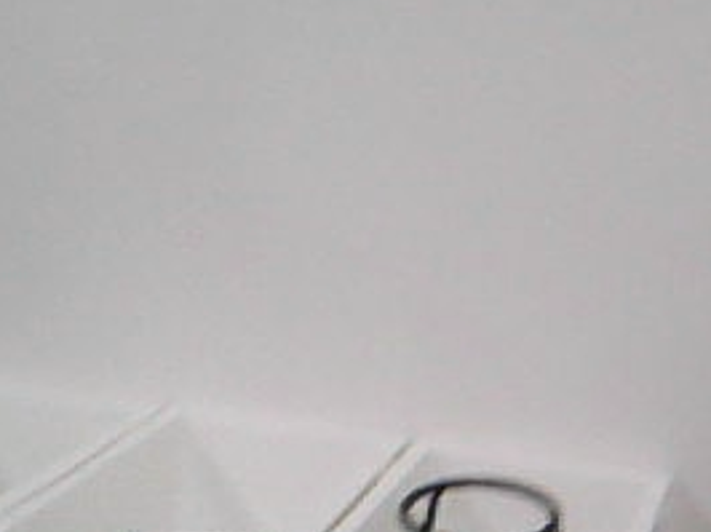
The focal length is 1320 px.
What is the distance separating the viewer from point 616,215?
72.7 centimetres

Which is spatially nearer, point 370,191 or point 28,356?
point 370,191

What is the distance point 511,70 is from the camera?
2.395 feet

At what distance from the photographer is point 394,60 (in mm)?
753

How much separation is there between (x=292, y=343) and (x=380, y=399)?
6.4 centimetres

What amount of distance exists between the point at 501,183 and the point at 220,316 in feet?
0.648

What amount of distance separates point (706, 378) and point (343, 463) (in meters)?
0.224

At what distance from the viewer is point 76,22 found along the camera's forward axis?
818mm

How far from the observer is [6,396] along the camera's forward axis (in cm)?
88.2

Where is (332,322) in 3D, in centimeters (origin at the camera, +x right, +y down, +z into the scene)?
(-1.3, 3.4, 80.1)

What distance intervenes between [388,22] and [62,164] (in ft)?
0.745

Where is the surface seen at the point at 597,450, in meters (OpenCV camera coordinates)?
(0.140, 0.108, 0.760)

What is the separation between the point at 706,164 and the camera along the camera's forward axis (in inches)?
27.68

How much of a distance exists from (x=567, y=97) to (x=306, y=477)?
0.920 feet

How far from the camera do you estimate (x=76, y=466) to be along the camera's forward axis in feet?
2.505

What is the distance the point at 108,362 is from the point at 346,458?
0.167m

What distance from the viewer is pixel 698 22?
0.688 m

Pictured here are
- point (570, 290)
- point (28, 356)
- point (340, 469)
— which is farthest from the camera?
point (28, 356)

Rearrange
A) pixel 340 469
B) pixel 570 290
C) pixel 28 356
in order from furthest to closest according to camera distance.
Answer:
pixel 28 356 → pixel 340 469 → pixel 570 290

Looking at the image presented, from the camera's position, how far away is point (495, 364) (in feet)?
2.528

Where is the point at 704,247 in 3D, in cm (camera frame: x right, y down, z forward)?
(19.2, -1.0, 71.3)

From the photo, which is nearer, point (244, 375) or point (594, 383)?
point (594, 383)

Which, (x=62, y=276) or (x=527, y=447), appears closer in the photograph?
(x=527, y=447)
